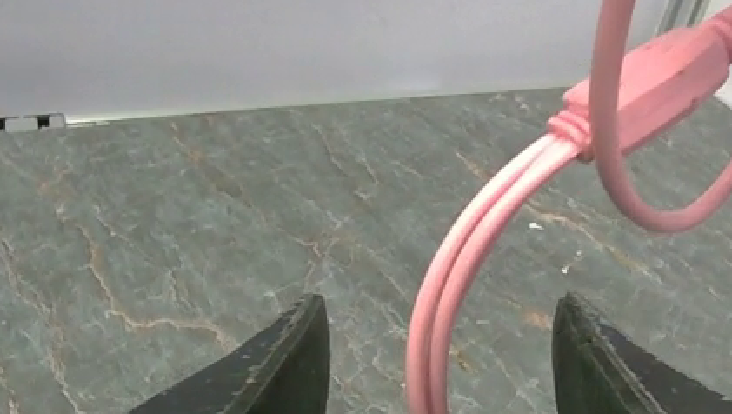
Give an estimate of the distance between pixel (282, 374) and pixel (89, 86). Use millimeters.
597 mm

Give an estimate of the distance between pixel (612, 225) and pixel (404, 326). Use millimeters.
203 mm

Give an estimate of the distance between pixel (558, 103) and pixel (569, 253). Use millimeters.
222 mm

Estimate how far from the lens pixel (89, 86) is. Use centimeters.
64.5 cm

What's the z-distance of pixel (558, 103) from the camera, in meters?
0.696 m

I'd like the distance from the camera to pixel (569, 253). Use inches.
20.5 in

